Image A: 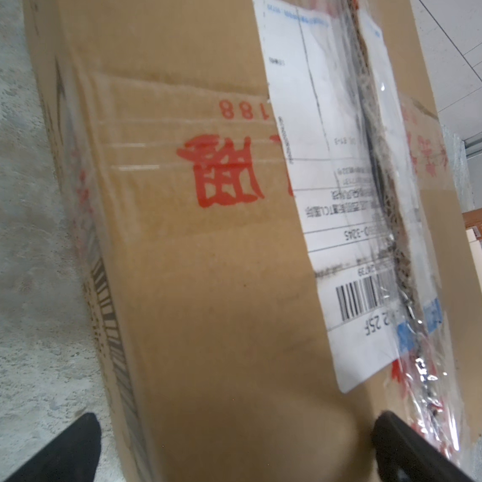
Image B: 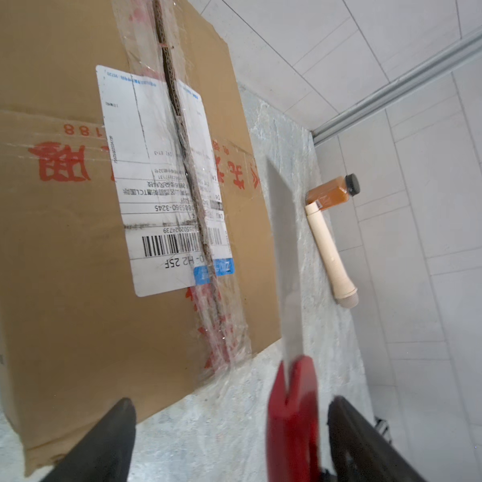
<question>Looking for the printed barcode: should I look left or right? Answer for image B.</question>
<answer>left</answer>
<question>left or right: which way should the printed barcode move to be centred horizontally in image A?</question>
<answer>left</answer>
